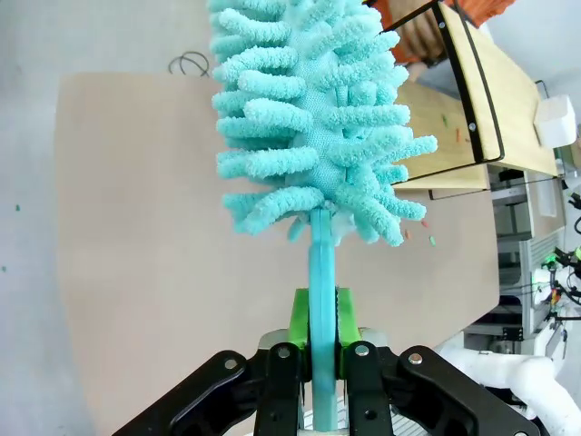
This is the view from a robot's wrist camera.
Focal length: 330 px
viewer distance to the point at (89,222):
39 cm
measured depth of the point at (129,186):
43 cm
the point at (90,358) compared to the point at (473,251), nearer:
the point at (90,358)
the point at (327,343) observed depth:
11 cm
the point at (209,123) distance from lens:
50 cm
